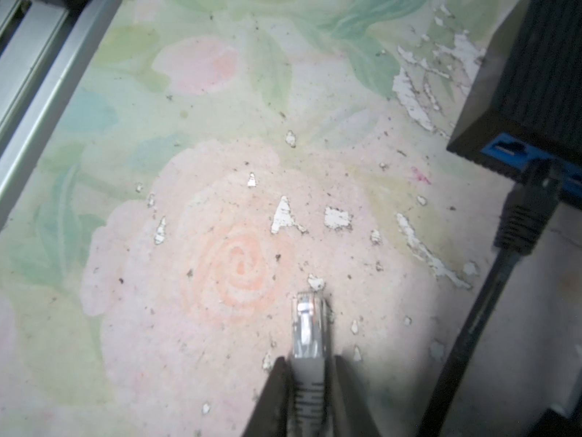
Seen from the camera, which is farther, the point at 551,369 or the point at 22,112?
the point at 22,112

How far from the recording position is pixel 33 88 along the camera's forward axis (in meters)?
0.141

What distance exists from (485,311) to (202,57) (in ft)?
0.552

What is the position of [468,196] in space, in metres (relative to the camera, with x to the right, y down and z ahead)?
(0.079, -0.009, 0.105)

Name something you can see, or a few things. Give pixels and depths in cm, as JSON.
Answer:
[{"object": "blue port strip", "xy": [510, 151], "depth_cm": 9.3}, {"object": "grey plug", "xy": [307, 325], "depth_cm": 9.2}, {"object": "black plug", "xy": [529, 211], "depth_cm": 8.6}]

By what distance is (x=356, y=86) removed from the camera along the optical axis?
4.81 inches

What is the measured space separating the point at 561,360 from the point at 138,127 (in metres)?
0.208

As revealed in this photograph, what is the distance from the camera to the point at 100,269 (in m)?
0.114

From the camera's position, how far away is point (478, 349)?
92mm

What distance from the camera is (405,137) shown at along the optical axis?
11.4 cm

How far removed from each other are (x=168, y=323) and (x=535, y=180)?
0.156 m

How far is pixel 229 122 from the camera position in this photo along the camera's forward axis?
4.88 inches

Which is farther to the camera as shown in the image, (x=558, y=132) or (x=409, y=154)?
(x=409, y=154)

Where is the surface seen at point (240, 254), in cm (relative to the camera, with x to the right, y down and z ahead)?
(-2.2, 1.5, 10.9)

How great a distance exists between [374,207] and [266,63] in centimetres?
8.8

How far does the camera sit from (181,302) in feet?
0.351

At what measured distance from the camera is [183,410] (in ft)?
0.320
